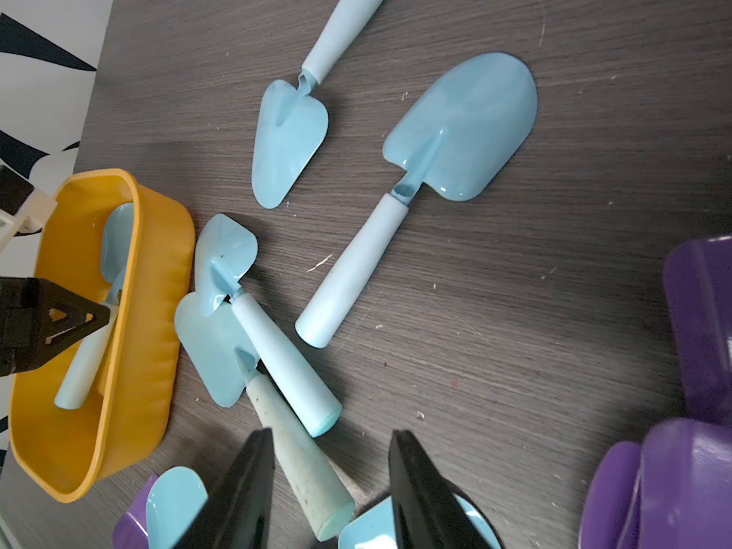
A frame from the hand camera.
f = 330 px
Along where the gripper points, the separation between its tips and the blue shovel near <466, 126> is 132 mm.
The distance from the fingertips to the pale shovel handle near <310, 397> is 114 mm.
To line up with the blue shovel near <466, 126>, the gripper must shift right.
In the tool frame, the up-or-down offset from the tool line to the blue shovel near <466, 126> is 68 mm up.
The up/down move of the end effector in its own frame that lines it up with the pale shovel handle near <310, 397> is 75 mm down.
